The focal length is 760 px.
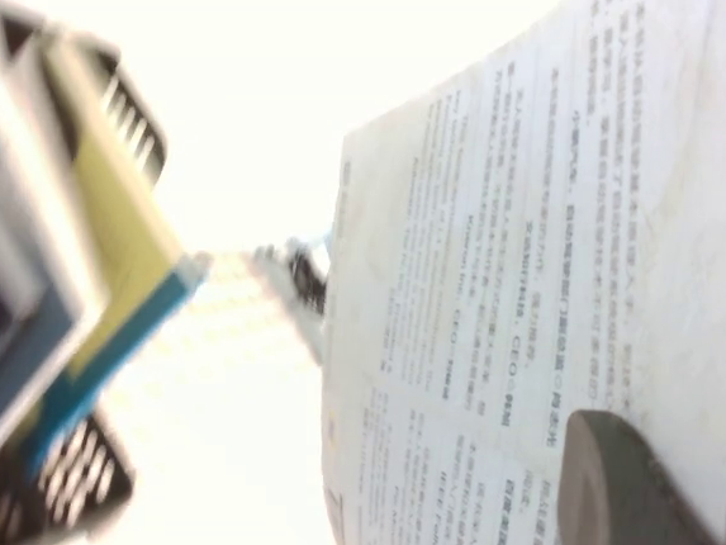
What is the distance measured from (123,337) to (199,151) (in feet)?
1.006

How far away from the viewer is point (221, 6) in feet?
1.940

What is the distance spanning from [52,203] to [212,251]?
1.784 feet

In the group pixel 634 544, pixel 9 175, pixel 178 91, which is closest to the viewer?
pixel 634 544

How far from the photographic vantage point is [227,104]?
707mm

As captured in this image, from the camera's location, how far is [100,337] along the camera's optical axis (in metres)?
0.489

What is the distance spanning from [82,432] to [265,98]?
1.140ft

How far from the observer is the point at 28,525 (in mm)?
518

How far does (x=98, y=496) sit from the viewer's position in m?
0.564

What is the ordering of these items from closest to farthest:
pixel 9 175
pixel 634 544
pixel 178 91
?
1. pixel 634 544
2. pixel 9 175
3. pixel 178 91

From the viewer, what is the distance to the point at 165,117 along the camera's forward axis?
0.667m

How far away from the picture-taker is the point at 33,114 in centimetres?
49.1

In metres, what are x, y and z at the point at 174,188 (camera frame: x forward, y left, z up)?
(0.772, 0.190, 0.085)

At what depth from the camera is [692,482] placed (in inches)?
3.71

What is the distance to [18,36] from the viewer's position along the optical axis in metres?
0.496

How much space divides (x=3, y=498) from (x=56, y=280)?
0.209 m

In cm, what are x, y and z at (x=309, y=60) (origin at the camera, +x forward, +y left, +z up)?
(72.1, 5.0, 20.0)

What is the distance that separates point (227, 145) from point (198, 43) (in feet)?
0.526

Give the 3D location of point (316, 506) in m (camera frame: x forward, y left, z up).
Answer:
(0.858, 0.052, -0.262)

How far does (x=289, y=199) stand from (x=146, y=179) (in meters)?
0.470

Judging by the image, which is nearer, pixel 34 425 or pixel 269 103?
pixel 34 425

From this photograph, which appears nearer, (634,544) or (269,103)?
(634,544)

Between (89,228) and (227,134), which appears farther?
(227,134)
